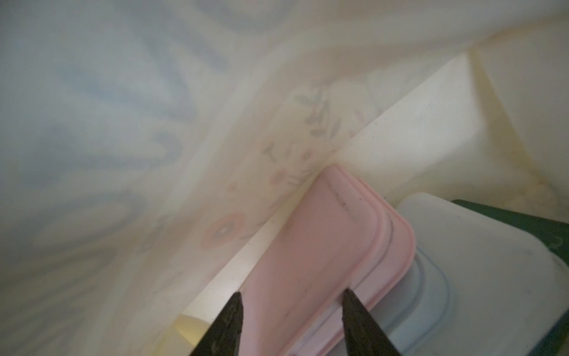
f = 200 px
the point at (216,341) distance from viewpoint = 6.6 centimetres
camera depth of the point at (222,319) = 7.5 centimetres
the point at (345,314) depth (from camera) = 8.4 centimetres
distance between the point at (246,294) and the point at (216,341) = 10.6 centimetres
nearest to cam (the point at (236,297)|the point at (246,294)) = The point at (236,297)
